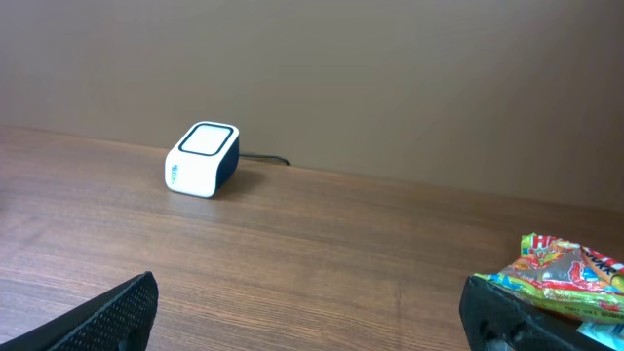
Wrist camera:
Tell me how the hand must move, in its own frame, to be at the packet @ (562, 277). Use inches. 10.2 inches right, 6.2 inches down, 7.0 inches forward
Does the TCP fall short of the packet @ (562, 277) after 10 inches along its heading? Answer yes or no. no
